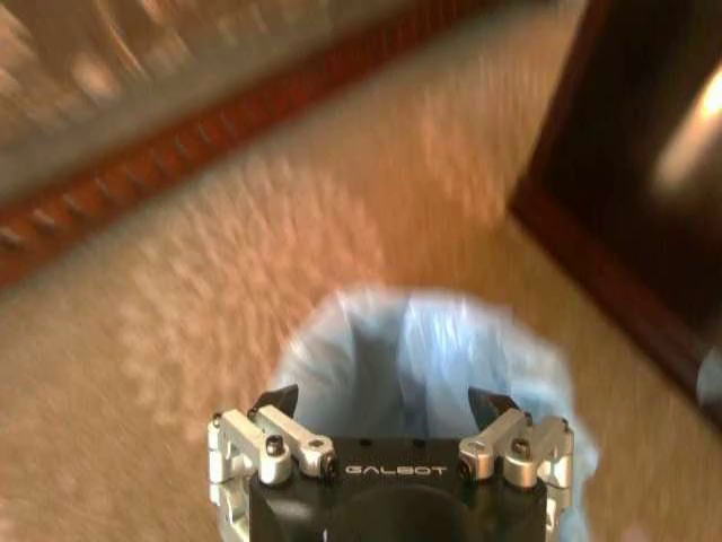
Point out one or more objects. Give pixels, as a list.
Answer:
- garbage bag (420, 353)

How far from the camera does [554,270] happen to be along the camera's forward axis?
0.704 m

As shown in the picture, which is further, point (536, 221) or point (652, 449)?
point (536, 221)

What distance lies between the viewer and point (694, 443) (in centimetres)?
55.9

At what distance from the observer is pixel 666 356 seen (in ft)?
1.907

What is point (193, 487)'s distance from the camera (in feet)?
1.701

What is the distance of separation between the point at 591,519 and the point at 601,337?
242 mm

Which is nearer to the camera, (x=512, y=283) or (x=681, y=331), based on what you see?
(x=681, y=331)

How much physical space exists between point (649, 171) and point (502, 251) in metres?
0.259

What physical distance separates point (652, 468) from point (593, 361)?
137 mm

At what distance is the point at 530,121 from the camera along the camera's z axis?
928 millimetres

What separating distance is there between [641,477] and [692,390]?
0.460ft

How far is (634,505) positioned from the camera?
1.686 ft

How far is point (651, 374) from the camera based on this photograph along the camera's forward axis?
61.2 cm

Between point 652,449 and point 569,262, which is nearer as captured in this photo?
point 652,449

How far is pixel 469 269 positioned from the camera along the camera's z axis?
0.713 metres

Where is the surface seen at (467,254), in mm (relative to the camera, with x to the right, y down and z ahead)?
(201, -30, 729)

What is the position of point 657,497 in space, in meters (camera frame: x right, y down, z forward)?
(0.415, 0.238, 0.520)
